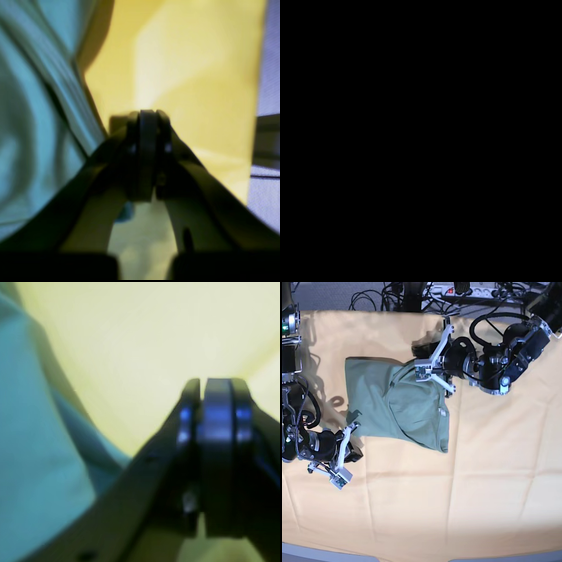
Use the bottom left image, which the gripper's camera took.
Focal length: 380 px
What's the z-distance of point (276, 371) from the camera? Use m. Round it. 0.16 m from the camera.
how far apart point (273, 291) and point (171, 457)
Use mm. Roughly 120 mm.
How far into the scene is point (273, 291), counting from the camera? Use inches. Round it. Approximately 7 in.
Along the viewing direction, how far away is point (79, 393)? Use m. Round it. Approximately 0.18 m.
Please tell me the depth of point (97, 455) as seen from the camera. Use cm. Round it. It's roughly 17 cm from the lens.
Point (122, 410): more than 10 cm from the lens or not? Yes
